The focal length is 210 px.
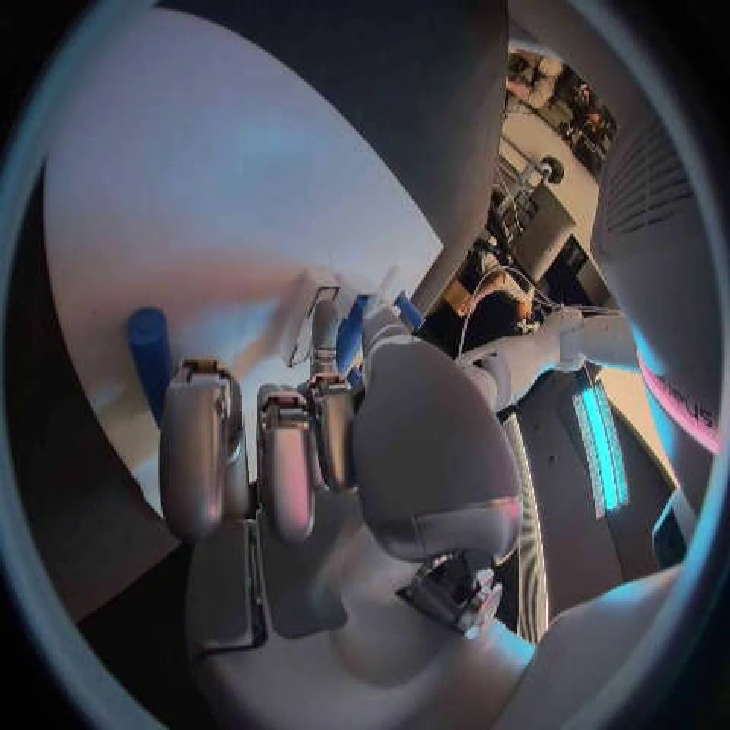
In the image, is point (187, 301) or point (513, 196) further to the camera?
point (513, 196)

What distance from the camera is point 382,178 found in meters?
0.105

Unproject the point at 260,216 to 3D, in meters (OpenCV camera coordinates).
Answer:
(-0.040, -0.047, 0.068)

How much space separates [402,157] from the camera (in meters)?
0.104

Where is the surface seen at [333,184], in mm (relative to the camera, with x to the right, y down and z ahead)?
(-13, -70, 85)

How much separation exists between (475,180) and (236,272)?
32.0cm

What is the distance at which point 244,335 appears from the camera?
0.101 meters

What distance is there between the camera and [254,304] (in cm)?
9.5

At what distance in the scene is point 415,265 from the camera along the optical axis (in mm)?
252

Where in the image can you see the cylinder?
(149, 355)

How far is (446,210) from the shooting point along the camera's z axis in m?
0.218

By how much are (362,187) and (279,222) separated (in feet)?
0.173

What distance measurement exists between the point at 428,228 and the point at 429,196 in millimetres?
47

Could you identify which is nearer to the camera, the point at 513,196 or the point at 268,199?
the point at 268,199

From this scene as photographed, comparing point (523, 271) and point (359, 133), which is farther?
point (523, 271)

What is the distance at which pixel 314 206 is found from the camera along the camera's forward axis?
0.279 feet

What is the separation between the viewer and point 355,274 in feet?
0.504

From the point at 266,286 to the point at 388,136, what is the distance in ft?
0.305
